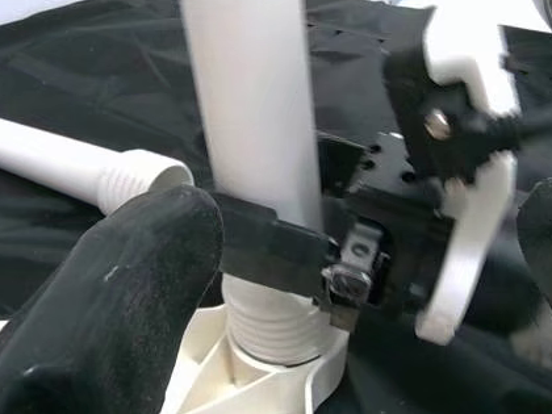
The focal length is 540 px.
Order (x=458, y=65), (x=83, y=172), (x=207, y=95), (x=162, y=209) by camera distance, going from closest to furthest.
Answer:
1. (x=162, y=209)
2. (x=458, y=65)
3. (x=207, y=95)
4. (x=83, y=172)

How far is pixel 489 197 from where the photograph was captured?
0.15 m

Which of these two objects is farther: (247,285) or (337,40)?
(337,40)

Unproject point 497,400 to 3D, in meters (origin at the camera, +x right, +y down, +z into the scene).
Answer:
(0.095, 0.083, 0.222)

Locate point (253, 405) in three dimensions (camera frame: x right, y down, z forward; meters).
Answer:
(-0.009, 0.078, 0.212)

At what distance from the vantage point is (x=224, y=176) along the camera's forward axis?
0.640 ft

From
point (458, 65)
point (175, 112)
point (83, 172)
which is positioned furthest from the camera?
point (175, 112)

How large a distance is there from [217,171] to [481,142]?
97mm

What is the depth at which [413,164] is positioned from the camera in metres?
0.17

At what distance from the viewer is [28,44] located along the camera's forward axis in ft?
1.76

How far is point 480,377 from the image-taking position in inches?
9.03

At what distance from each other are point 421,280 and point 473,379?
0.275ft

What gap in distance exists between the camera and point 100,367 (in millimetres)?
62

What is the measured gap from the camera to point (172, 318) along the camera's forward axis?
0.08 meters

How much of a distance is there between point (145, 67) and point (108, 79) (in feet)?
0.12

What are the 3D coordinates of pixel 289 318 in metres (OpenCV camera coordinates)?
(0.006, 0.043, 0.208)

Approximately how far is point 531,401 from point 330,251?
119mm

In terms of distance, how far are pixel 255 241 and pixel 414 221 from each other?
55 mm

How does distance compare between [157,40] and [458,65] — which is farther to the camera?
[157,40]

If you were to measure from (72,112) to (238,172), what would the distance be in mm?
293

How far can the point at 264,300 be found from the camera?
8.12 inches

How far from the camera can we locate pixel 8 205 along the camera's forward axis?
33.0cm

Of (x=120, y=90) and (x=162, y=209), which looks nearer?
(x=162, y=209)
